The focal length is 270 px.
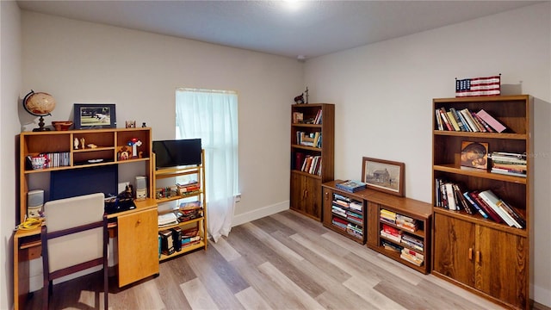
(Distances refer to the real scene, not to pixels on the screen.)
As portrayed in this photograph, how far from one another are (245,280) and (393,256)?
64.6 inches

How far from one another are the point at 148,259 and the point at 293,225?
6.54 ft

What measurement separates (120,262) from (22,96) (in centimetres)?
169

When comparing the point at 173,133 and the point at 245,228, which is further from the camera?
the point at 245,228

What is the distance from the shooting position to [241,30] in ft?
9.58

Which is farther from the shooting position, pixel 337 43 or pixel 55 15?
pixel 337 43

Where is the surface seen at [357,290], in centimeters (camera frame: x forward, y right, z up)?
(248, 76, -125)

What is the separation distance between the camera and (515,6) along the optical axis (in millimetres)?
2309

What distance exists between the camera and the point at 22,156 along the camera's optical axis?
221cm

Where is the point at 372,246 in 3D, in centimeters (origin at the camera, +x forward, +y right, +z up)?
(320, 116, -109)

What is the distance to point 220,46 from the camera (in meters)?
3.55

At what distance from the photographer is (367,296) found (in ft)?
7.86

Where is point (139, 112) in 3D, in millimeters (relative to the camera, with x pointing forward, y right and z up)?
(2986, -1517, 474)

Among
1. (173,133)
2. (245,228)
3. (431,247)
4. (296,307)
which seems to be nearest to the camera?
(296,307)

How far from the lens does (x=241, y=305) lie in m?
2.30

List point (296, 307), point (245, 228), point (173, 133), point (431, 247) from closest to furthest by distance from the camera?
point (296, 307) < point (431, 247) < point (173, 133) < point (245, 228)

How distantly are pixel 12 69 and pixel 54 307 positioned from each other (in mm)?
1946

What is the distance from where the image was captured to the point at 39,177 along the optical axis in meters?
2.47

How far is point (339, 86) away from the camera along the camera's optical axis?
3.96 meters

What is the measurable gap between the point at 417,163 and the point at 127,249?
3174 millimetres

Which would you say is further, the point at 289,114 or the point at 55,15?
the point at 289,114

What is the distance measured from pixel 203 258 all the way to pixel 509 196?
309cm

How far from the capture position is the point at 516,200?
2.37 meters
